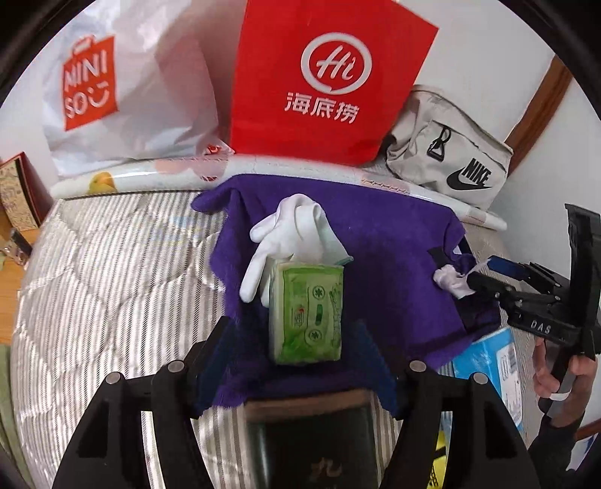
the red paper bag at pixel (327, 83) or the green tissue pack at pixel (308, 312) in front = green tissue pack
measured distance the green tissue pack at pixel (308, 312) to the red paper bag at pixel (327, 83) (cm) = 26
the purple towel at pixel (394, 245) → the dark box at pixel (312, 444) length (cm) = 24
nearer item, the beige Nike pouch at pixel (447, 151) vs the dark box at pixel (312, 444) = dark box
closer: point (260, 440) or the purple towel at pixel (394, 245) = point (260, 440)
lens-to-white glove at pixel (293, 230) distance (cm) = 18
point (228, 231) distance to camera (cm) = 19
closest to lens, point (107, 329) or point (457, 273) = point (107, 329)
